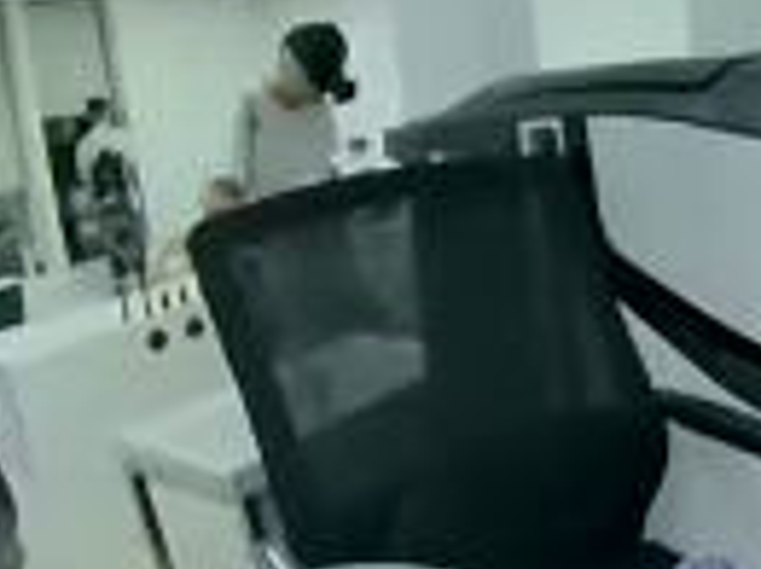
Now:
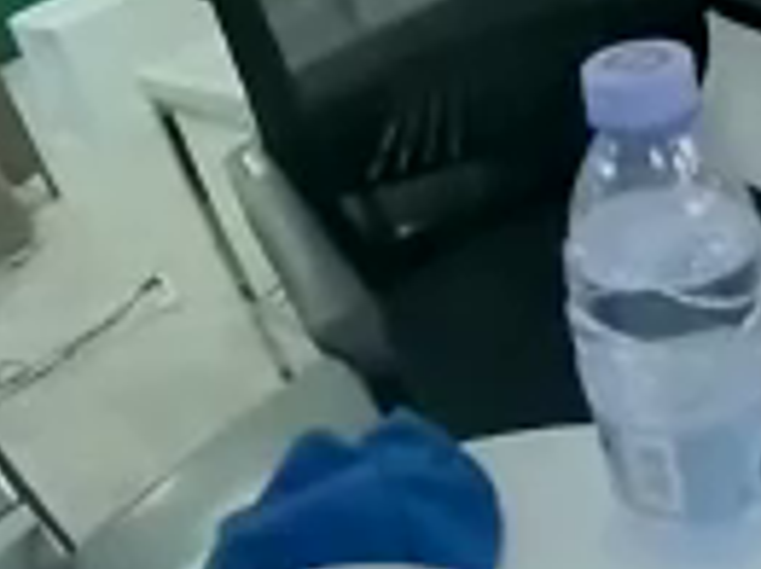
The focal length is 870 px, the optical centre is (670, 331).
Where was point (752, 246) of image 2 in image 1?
out of view
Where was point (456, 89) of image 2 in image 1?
[450, 492]
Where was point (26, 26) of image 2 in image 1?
out of view
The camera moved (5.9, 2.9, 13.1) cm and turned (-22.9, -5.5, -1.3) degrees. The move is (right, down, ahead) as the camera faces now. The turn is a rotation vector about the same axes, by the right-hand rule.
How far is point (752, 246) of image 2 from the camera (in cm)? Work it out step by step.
In image 1: out of view, so can't triangulate
Depth by eye ≈ 26.1 cm
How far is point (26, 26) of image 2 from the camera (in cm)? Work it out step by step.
In image 1: out of view, so can't triangulate
Depth by eye ≈ 299.7 cm
